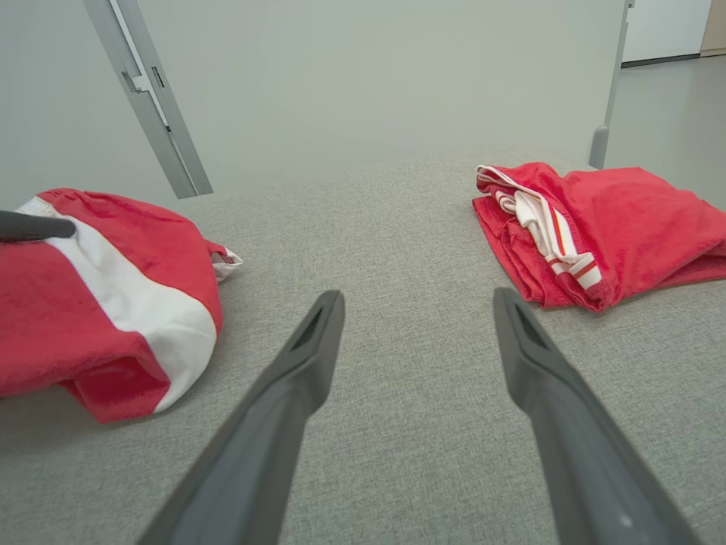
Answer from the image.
For this image, determine the depth of pixel (460, 130). Measure in inches. Roughly is fine.
33 inches
In terms of distance from the camera, does the crumpled red garment at (19, 332) exceed pixel (84, 139)? Reply YES or NO.
NO
Work out whether pixel (639, 35) or pixel (443, 222) is the more distant one.
Pixel (639, 35)
